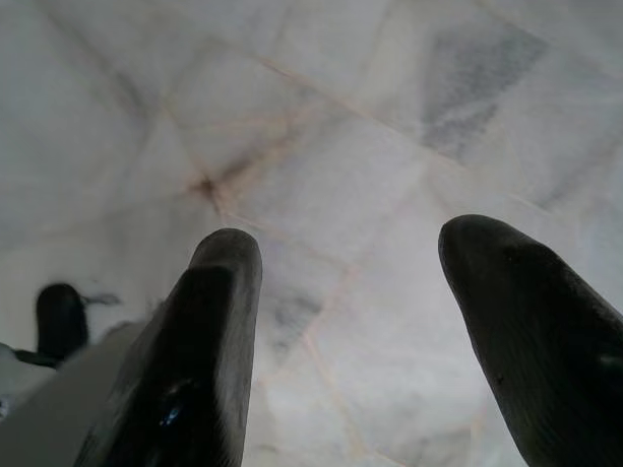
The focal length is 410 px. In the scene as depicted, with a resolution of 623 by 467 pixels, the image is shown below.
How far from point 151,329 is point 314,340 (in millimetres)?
600

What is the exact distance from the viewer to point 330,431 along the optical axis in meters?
0.643

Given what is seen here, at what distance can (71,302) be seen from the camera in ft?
2.044

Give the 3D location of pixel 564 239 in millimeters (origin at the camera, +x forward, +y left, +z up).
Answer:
(654, -403, -9)

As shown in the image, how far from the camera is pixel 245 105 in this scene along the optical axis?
0.645 m

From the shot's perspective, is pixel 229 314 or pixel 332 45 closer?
pixel 229 314

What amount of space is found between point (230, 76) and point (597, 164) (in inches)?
23.94

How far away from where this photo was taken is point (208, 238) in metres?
0.095

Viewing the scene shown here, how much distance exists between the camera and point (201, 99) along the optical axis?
0.643 m

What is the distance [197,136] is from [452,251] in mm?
607

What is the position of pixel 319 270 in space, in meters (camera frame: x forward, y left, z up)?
(0.643, -0.012, -0.057)

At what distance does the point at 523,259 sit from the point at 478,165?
0.631m

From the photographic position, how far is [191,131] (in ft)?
2.107

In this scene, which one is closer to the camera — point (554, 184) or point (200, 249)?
point (200, 249)

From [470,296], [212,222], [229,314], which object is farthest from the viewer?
[212,222]

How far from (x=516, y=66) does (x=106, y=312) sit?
76.4 cm

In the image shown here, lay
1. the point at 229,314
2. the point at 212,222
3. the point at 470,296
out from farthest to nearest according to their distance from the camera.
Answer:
1. the point at 212,222
2. the point at 470,296
3. the point at 229,314

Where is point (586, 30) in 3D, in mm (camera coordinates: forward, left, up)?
(699, -471, 347)

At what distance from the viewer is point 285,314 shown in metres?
0.641

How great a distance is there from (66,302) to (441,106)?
0.657 m

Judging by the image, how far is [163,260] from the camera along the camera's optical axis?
2.093 ft

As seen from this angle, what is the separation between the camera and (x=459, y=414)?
25.49 inches

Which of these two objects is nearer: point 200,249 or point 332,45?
point 200,249
